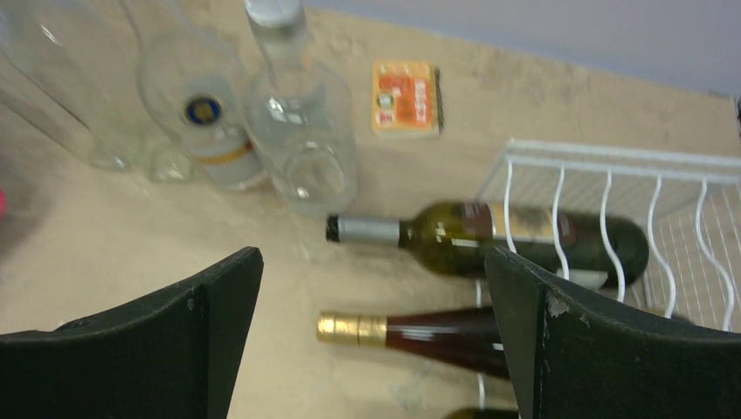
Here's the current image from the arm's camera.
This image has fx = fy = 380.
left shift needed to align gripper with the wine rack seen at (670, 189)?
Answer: nope
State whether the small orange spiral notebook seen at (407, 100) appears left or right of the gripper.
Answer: right
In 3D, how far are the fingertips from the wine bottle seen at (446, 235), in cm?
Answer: Around 19.7 centimetres to the wine bottle seen at (446, 235).
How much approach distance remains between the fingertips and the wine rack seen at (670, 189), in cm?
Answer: 14.0 centimetres more.
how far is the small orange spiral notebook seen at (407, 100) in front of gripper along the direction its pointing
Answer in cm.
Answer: Roughly 32.1 centimetres.
